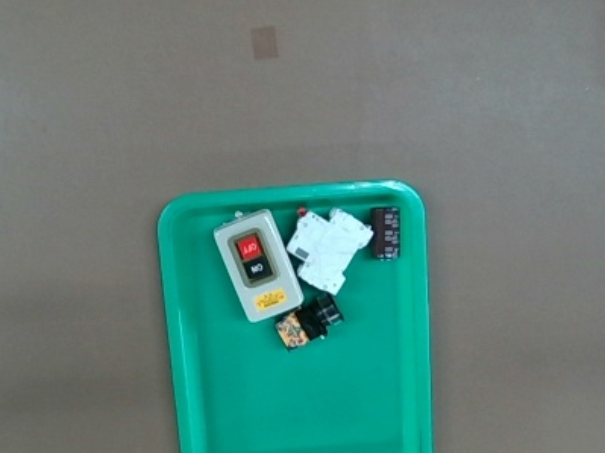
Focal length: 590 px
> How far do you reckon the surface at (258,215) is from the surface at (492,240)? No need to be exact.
The direct distance between the surface at (258,215) and the surface at (492,240) works out to 10 inches.
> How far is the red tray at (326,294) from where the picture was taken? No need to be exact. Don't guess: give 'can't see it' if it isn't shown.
can't see it
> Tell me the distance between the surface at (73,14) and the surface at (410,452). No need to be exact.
The Euclidean distance from the surface at (73,14) to the surface at (410,452) measures 22 inches.
